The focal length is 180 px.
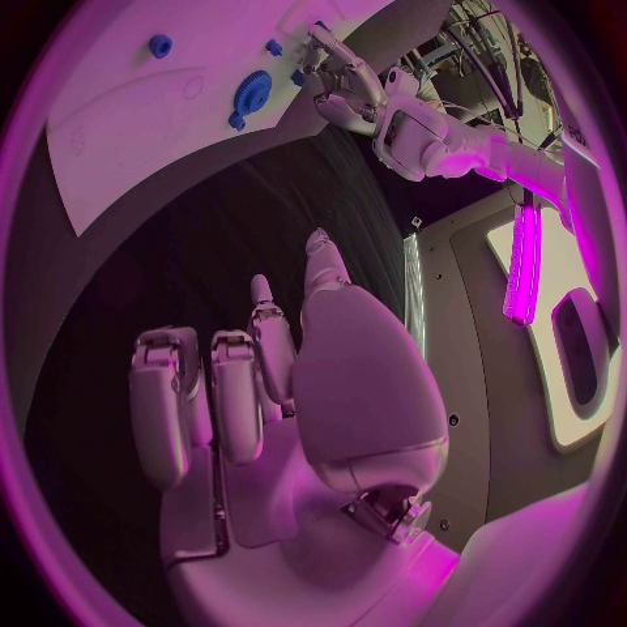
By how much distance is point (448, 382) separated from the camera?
1.169 metres

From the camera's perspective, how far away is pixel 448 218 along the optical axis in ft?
7.021

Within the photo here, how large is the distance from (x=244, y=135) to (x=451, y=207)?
10.657 feet

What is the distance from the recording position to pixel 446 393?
114.1cm

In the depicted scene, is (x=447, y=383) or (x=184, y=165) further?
(x=447, y=383)

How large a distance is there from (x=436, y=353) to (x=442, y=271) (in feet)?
3.141

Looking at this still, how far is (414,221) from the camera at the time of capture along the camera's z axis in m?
2.616

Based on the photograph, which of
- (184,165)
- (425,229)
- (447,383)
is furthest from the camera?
(425,229)

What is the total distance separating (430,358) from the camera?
1.410m

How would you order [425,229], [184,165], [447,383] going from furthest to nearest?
[425,229], [447,383], [184,165]

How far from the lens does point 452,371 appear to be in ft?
3.884

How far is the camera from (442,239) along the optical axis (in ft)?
6.784

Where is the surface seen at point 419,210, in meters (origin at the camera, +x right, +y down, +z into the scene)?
(1.894, -1.399, 2.466)

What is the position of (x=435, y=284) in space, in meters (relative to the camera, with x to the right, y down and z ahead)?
(1.536, -0.281, 1.801)

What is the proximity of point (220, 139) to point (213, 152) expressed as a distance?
1.25 inches

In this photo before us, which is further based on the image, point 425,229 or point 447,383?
point 425,229

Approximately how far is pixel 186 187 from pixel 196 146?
0.081 m

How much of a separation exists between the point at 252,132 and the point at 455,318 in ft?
6.410

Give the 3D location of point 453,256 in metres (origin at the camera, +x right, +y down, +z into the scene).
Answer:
(1.843, -0.575, 1.748)

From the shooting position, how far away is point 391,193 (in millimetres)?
2540

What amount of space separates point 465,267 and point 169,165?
2.439 m

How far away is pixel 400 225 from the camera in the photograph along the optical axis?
9.090 feet

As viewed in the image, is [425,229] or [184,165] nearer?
[184,165]
